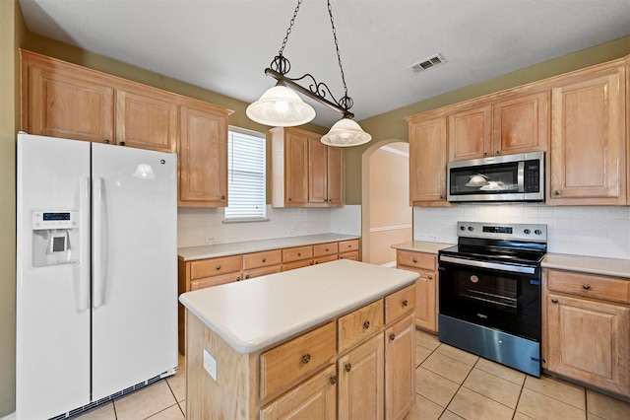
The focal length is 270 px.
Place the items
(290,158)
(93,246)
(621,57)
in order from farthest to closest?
(290,158), (621,57), (93,246)

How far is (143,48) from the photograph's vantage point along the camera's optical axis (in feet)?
7.63

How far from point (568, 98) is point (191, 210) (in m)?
3.70

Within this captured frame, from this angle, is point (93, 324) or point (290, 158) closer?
point (93, 324)

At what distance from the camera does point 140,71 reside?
2646 millimetres

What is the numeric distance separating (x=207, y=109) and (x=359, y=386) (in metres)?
2.78

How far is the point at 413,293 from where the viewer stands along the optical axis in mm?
1755

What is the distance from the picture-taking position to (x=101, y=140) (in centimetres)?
221

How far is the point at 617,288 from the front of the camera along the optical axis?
1.87m

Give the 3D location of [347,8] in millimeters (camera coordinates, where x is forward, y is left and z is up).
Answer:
(1859, -228, 1394)

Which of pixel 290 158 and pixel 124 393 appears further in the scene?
pixel 290 158

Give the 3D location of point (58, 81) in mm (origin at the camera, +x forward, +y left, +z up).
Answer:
(2021, 1931, 967)

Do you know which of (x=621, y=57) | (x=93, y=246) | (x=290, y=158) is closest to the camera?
(x=93, y=246)

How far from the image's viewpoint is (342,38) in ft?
7.20

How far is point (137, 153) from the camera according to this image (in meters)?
2.03

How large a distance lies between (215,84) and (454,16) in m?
2.37

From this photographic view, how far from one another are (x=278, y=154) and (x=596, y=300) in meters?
3.39

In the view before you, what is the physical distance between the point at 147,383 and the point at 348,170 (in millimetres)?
3607

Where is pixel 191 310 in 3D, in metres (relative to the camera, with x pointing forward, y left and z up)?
(1.25, 0.58, -0.47)

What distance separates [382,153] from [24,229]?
5.15 metres

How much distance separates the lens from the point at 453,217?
3195 millimetres

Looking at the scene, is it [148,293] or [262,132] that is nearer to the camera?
[148,293]

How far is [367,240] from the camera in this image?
169 inches
